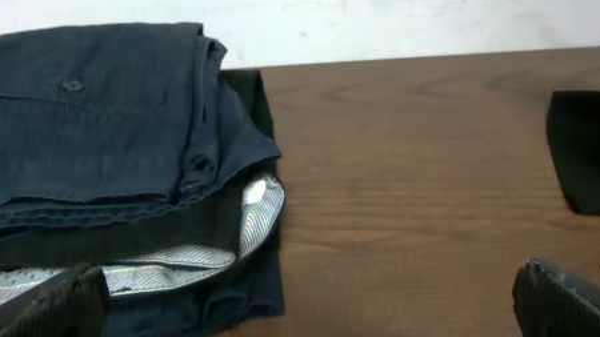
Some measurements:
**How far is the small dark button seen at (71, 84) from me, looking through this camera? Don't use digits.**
Thirty-two centimetres.

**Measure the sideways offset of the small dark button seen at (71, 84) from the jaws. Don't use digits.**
Left by eighteen centimetres.

